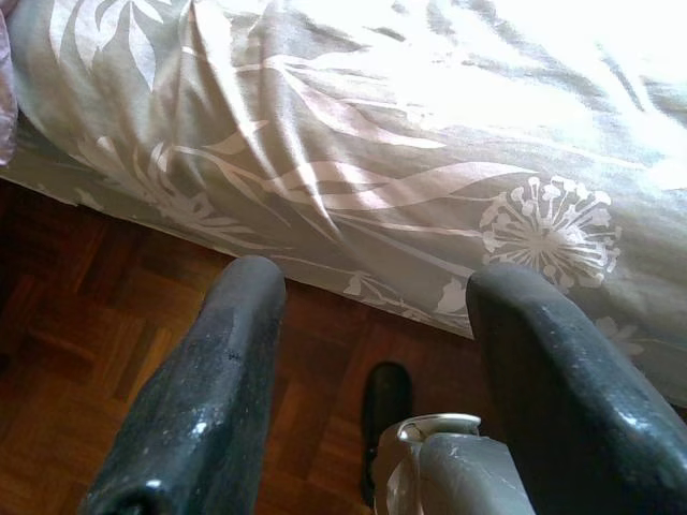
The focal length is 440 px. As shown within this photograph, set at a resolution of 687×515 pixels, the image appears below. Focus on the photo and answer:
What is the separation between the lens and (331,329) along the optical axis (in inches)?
27.64

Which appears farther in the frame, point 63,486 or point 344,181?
point 63,486

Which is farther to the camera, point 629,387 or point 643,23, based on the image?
point 643,23

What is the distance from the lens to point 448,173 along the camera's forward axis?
279mm

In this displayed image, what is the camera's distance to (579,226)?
27.0 centimetres

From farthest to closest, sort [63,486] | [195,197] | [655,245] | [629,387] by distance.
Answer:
1. [63,486]
2. [195,197]
3. [655,245]
4. [629,387]

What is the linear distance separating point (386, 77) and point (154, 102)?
0.161 m

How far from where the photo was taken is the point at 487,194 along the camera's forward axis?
27.6 centimetres

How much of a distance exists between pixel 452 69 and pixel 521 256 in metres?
0.132

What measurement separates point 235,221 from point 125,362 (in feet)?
1.634

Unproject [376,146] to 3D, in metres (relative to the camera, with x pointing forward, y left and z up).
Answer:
(0.284, -0.023, 0.074)

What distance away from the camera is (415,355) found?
0.685 meters

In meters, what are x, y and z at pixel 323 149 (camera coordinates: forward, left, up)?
(0.288, 0.012, 0.073)

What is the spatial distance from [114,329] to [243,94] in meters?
0.600

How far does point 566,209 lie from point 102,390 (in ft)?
2.438

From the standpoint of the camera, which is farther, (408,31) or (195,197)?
(195,197)

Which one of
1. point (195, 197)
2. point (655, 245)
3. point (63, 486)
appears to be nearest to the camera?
point (655, 245)

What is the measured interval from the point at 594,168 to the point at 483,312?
0.740ft

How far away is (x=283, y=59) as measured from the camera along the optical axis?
0.927 ft

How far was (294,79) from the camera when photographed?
283mm

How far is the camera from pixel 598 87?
27.5 cm

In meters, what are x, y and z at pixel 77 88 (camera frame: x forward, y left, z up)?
(0.306, 0.187, 0.122)

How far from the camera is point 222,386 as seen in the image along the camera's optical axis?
0.058 metres
